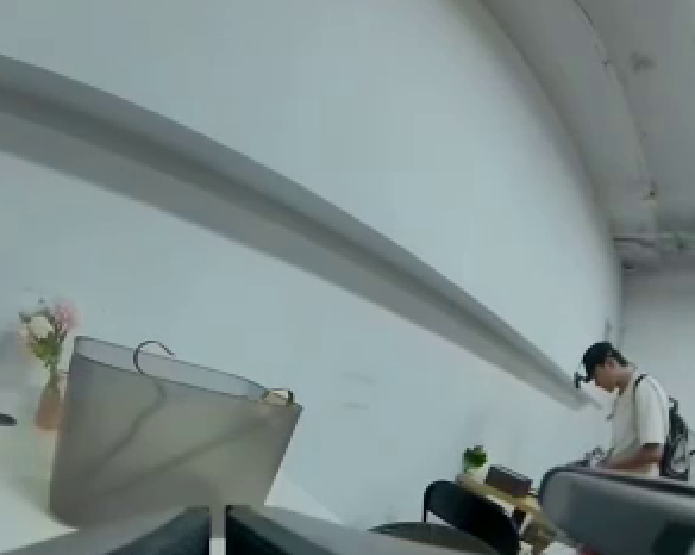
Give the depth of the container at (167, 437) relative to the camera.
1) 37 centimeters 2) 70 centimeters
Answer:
1
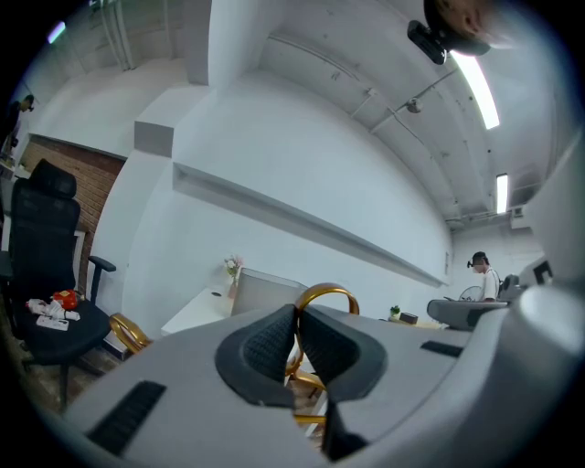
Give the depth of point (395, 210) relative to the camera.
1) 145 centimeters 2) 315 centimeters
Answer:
1
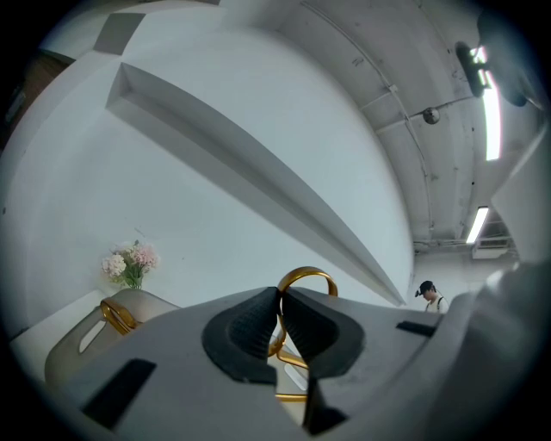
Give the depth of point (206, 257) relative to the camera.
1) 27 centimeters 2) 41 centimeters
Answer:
2
